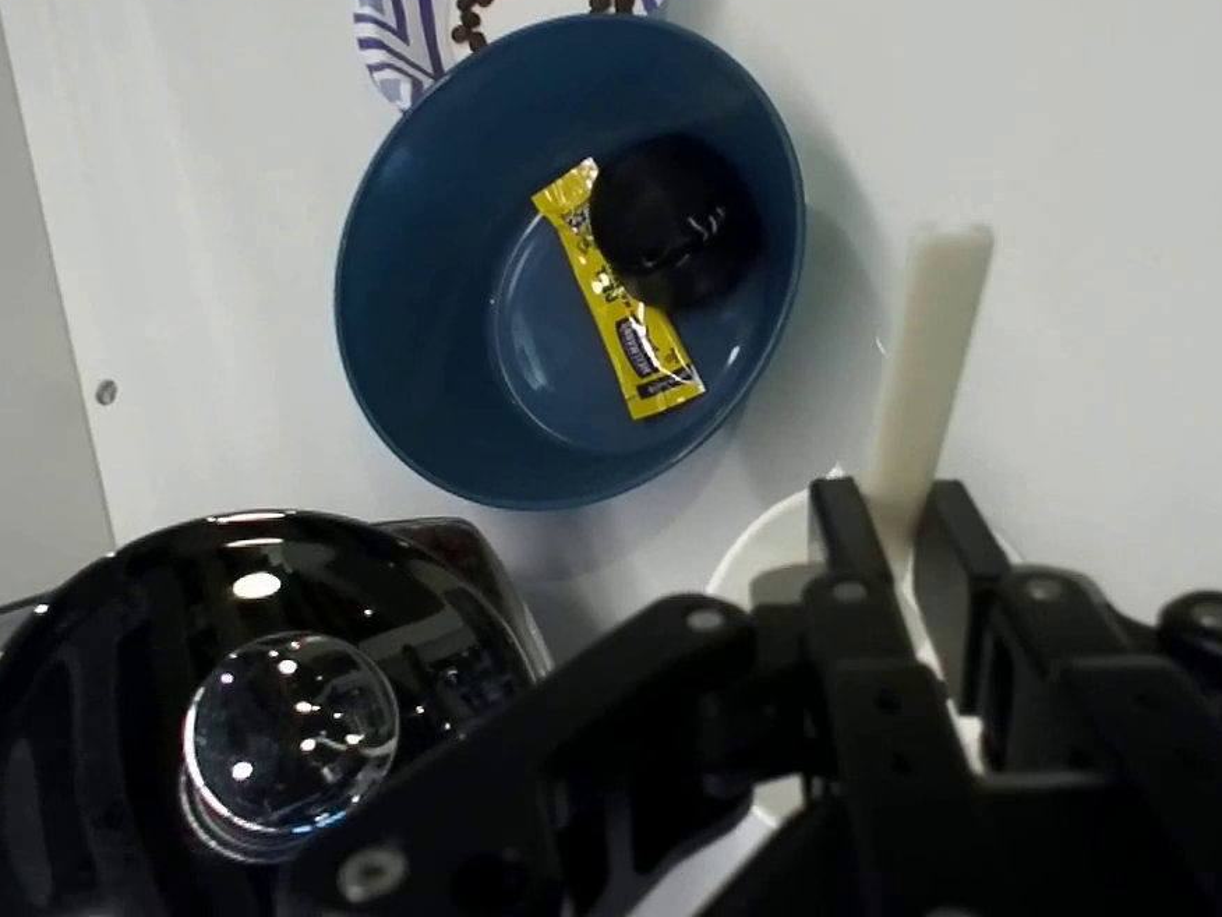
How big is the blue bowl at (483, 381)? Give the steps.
Real span ≈ 17.7 cm
Edge pixels: (387, 445), (752, 80)
Span in the image = √((752 − 387)² + (445 − 80)²) = 516 px
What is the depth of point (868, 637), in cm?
11.9
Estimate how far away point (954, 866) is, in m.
0.075
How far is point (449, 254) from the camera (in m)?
0.415
